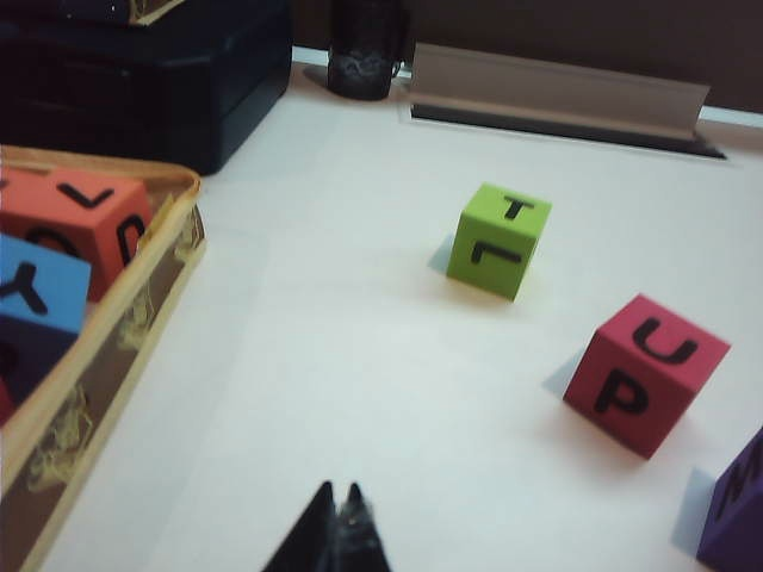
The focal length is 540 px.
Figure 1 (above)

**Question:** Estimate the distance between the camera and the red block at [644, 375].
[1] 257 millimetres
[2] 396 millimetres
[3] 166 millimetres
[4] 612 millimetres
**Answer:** 1

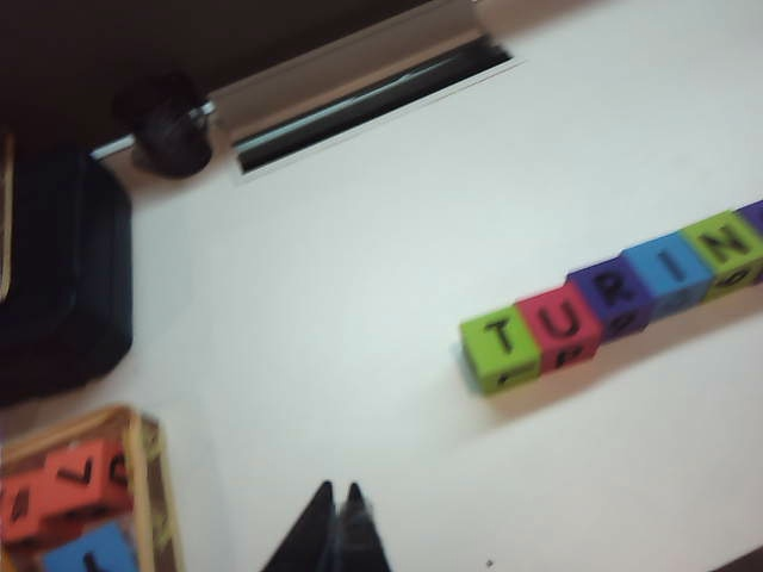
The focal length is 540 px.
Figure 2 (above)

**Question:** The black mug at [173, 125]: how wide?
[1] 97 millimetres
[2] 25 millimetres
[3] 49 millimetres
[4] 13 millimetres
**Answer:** 1

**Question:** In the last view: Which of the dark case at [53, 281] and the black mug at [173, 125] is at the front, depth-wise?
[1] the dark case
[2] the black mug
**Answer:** 1

